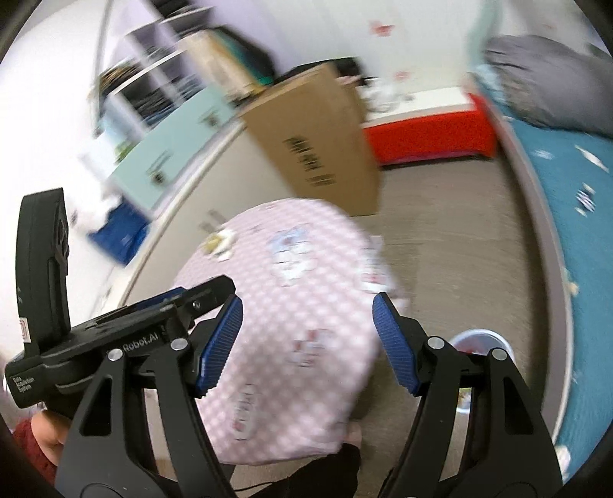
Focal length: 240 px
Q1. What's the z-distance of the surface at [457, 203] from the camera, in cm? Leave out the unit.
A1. 108.0

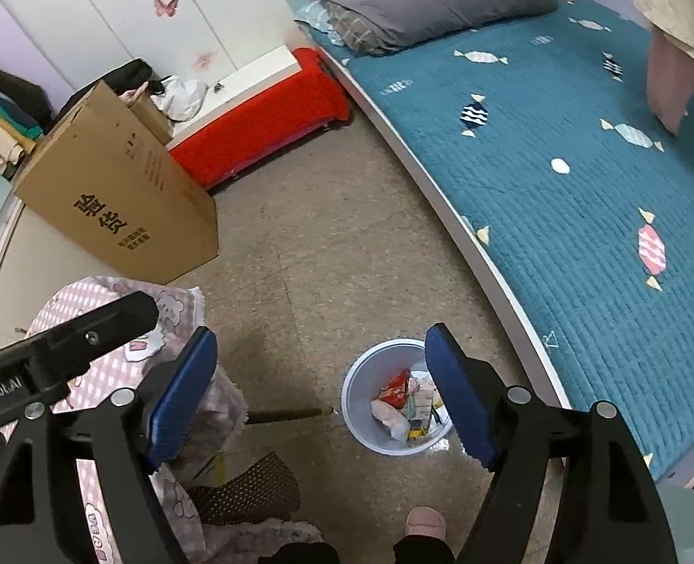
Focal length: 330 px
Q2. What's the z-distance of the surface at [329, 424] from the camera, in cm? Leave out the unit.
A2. 92.1

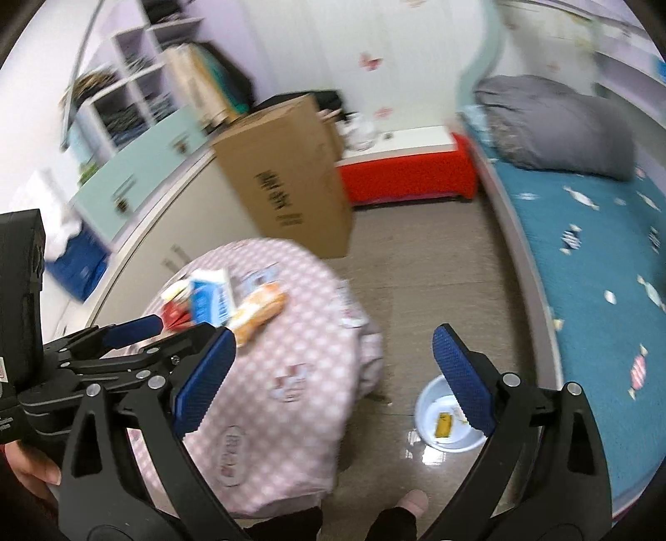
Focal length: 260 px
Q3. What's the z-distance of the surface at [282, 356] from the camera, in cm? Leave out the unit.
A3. 35.0

